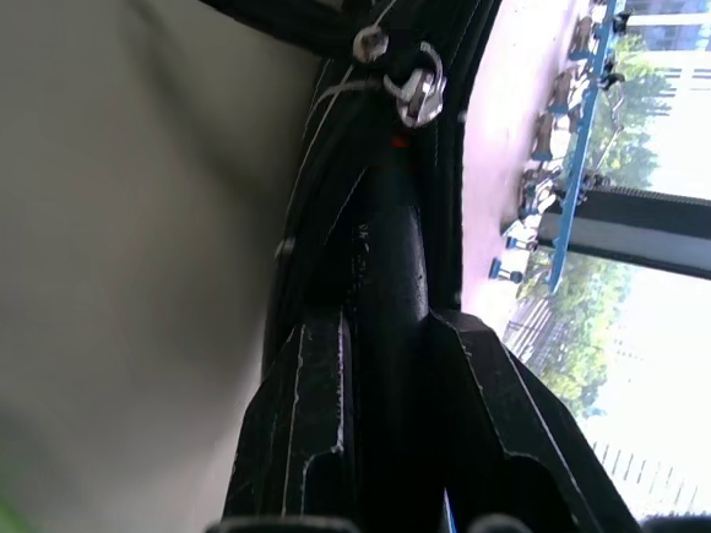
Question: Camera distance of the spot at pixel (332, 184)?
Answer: roughly 10.0 cm

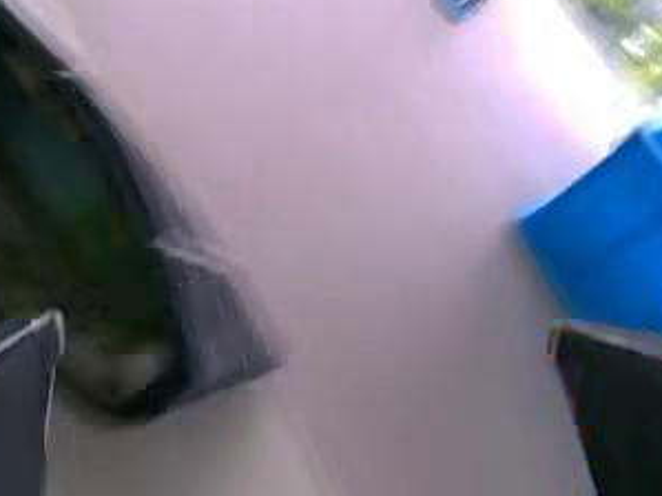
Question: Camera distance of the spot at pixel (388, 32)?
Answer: roughly 49.3 cm

